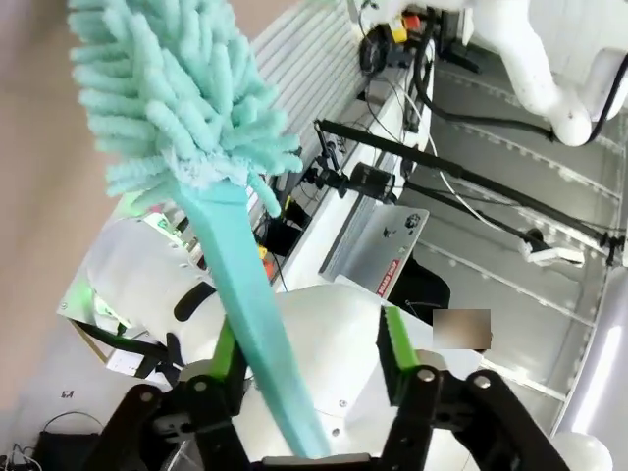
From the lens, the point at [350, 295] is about 36.5 cm away.
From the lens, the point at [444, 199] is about 141.1 cm away.
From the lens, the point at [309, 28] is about 64.7 cm away.
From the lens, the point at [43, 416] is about 113.4 cm away.
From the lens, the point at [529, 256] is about 121.6 cm away.
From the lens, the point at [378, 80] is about 97.2 cm away.
